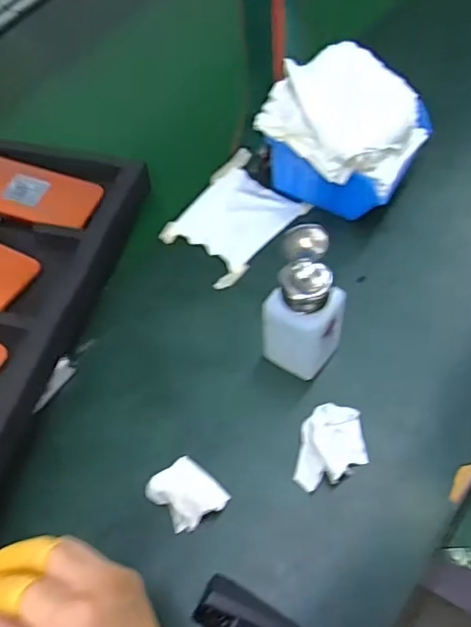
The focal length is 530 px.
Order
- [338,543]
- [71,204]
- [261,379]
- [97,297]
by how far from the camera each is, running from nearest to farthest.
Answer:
[338,543] < [261,379] < [97,297] < [71,204]

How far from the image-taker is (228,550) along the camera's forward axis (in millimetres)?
401

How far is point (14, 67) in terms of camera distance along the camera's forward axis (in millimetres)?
798

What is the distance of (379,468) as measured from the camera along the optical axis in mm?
427

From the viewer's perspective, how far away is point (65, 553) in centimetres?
29.1

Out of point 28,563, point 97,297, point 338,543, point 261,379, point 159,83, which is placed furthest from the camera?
point 159,83

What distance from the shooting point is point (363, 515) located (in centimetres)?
41.0

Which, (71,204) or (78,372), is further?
(71,204)

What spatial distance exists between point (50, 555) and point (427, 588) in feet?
3.051

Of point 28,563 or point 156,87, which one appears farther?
point 156,87

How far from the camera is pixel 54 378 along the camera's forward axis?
479mm

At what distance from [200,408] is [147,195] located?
10.18 inches

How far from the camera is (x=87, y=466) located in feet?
1.461

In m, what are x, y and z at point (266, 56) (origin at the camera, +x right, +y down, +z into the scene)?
(0.033, -0.226, 0.570)

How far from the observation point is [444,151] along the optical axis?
2.173 feet

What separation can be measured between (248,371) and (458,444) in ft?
0.653

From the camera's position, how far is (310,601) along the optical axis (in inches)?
14.41

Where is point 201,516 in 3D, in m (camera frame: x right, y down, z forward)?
(-0.028, 0.164, 0.403)

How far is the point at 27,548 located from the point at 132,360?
23.5 centimetres

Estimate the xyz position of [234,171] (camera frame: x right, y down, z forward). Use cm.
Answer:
(0.3, -14.1, 63.4)

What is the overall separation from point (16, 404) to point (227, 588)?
21.7cm

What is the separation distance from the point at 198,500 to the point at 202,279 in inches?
9.11

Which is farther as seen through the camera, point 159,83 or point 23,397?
point 159,83
